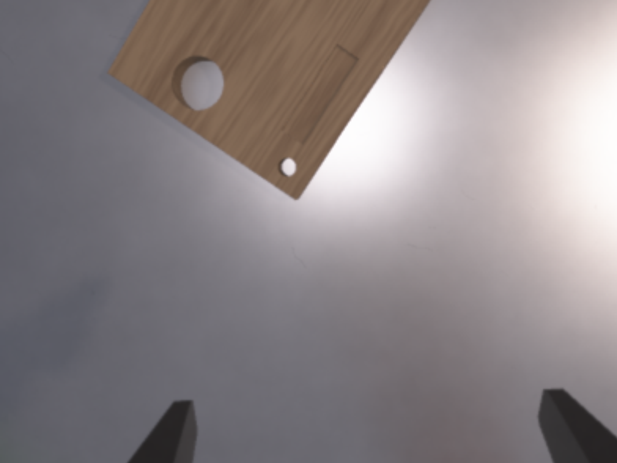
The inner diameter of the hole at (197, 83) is 1.4 inches.
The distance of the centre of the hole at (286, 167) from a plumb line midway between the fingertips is 3.0 inches.
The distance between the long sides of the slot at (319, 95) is 0.7 inches.
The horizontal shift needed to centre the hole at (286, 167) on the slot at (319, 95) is 2.1 inches.
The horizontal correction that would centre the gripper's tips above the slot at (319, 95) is 4.1 inches.
